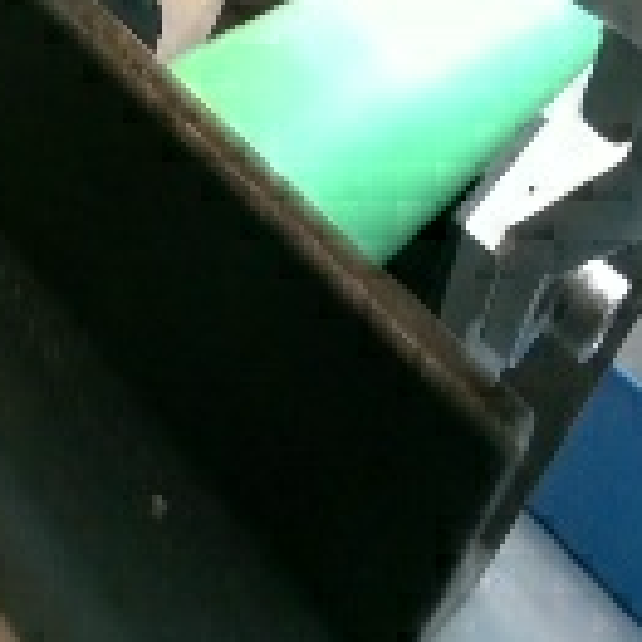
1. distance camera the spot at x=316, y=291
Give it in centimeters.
8.9 cm
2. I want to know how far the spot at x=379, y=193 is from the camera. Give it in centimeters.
13.8 cm
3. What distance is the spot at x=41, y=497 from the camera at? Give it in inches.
3.5 in
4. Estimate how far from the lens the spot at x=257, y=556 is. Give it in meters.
0.115 m
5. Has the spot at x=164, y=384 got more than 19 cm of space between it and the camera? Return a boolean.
false
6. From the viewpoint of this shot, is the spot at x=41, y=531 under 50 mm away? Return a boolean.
false
